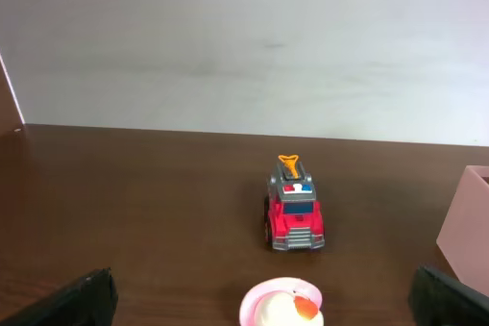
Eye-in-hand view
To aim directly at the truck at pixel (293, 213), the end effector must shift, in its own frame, down.
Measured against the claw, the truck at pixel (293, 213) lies right.
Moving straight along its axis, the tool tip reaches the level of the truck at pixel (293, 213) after 8.3 inches.
